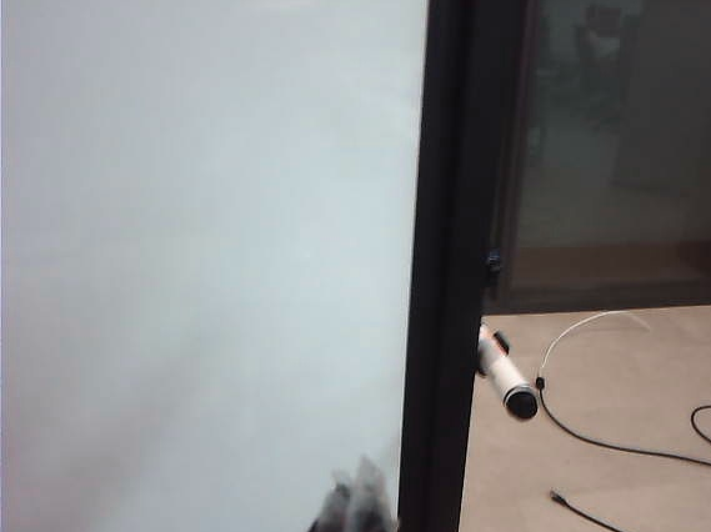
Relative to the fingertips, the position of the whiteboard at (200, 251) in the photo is higher.
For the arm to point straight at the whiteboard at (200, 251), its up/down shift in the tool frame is 49mm down.
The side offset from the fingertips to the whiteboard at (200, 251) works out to 92mm to the left.
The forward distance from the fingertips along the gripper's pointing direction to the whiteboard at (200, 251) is 170mm.
